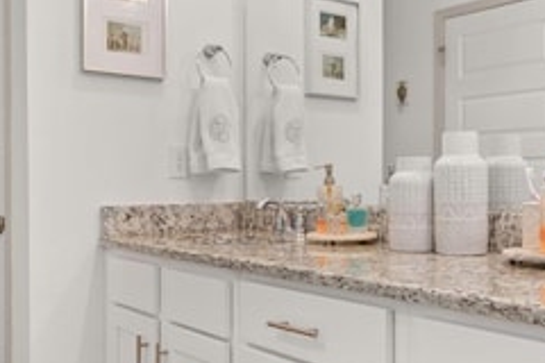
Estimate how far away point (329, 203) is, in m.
2.135
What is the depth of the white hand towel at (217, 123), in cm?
241.2
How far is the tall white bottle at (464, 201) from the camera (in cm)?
167.2
